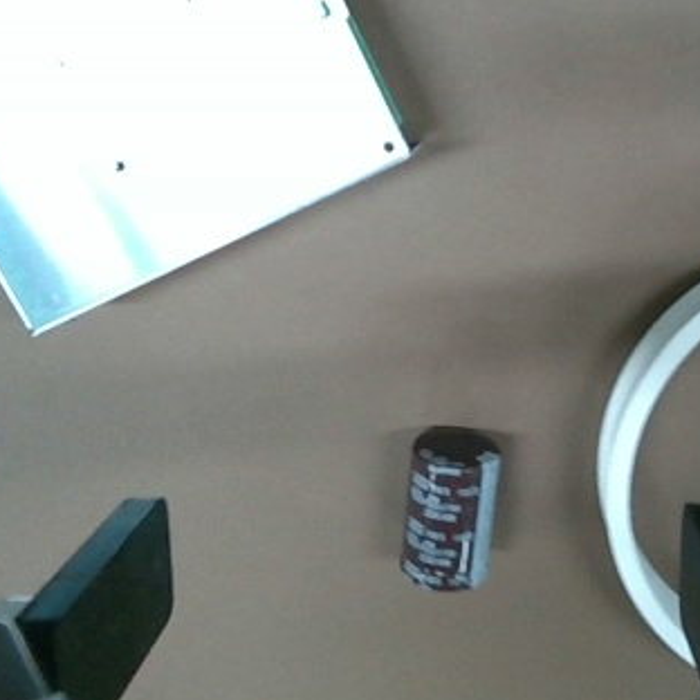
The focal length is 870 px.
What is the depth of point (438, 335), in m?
0.300
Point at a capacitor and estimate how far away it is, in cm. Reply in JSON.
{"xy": [456, 461], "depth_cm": 28.1}
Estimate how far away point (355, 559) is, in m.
0.317
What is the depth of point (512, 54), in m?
0.281
